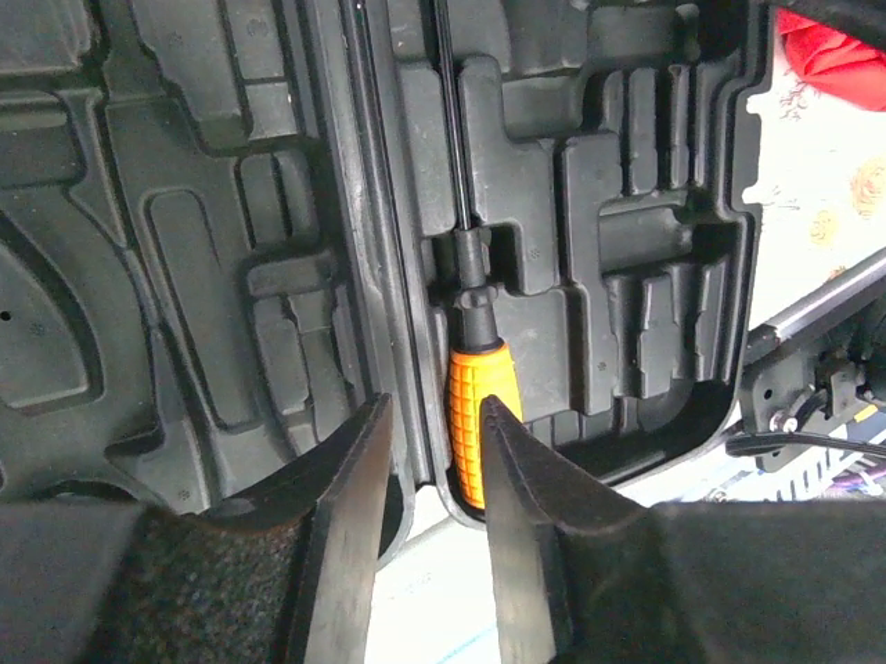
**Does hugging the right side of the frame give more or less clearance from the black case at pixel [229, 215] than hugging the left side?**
more

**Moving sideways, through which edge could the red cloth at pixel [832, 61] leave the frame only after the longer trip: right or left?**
left

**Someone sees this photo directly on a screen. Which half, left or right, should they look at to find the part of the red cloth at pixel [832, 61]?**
right

